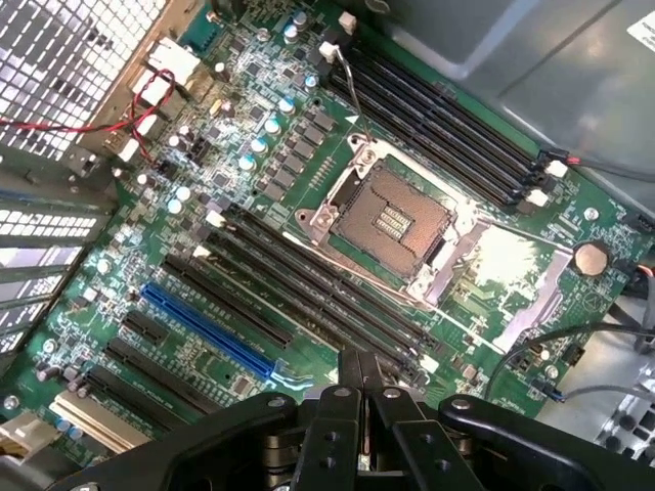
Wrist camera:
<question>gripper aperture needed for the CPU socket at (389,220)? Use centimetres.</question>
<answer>8.7 centimetres</answer>
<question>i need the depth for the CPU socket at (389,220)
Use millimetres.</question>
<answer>245 millimetres</answer>
